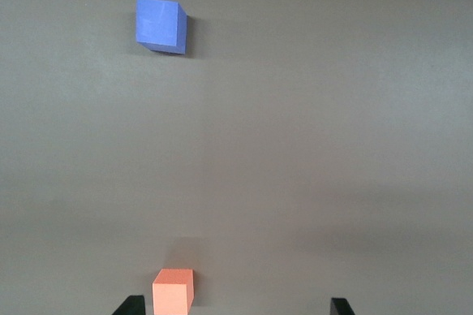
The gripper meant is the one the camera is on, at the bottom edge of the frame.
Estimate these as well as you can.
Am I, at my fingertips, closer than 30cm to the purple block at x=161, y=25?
no
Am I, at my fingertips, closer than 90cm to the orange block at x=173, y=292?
yes
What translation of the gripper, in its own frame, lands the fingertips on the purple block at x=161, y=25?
13.3cm to the left, then 26.4cm up, then 32.5cm forward
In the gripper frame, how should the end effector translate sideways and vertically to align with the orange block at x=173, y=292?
14.2cm to the left, then 16.6cm down
